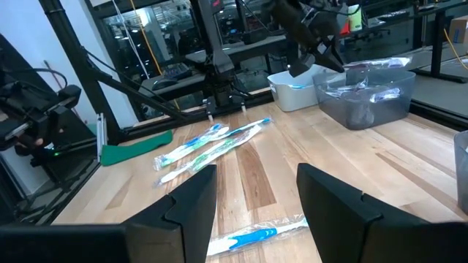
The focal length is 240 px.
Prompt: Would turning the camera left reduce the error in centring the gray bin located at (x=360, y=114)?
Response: No.

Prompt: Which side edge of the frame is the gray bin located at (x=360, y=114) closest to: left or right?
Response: Right.

